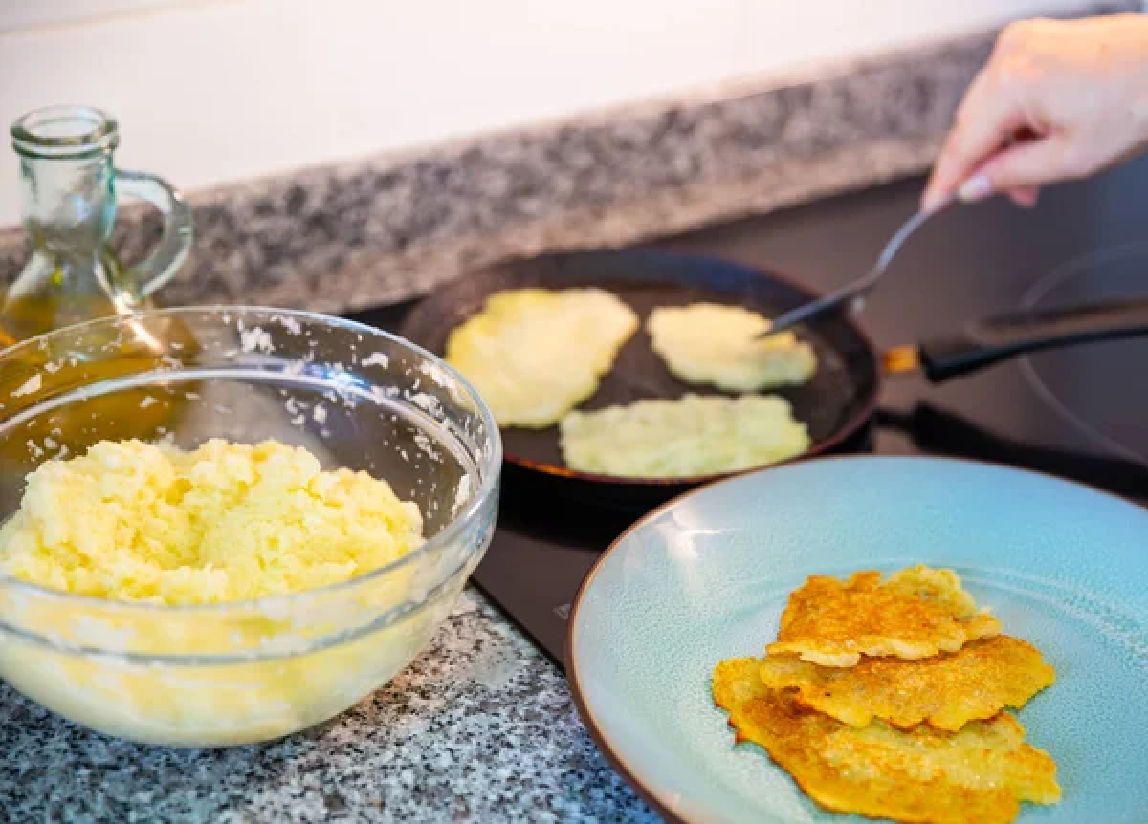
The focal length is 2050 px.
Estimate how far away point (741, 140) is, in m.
1.23
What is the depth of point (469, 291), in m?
1.08
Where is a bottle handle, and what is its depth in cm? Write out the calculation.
Position in the image: (171, 230)
Edges: (152, 174), (165, 283)
Size in the image = √((165 - 152)² + (283 - 174)²) = 110 px
Actual size ≈ 5.0 cm
Distance from the camera = focal length · actual size / size in the image = 2050 · 5.0 / 110 = 93.2 cm
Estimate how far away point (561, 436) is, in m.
0.99
